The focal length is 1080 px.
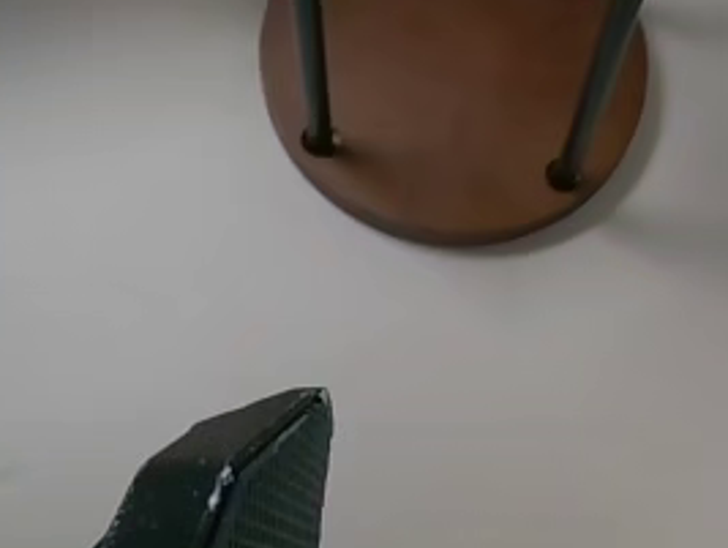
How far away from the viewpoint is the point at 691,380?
279mm

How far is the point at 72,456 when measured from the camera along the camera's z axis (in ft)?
0.89

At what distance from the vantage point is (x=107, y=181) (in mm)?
292

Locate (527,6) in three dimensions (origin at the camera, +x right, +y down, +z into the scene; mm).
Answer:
(46, -75, 303)

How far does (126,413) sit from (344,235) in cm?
7.1

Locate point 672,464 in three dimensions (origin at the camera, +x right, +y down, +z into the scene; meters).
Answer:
(0.080, 0.050, 0.272)

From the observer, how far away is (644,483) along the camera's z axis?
0.889 ft

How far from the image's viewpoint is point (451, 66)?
0.974 feet

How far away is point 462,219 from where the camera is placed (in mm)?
284

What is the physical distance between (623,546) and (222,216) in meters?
0.13

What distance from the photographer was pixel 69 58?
0.30 m

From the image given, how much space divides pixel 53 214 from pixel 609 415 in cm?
15.2

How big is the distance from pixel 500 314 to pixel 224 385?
73 mm

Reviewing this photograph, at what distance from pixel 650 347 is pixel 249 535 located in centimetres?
22.0

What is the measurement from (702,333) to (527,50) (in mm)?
92

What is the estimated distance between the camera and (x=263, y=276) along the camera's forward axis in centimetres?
28.6

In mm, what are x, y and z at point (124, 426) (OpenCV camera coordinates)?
(-58, 38, 274)

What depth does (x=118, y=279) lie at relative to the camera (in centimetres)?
28.5
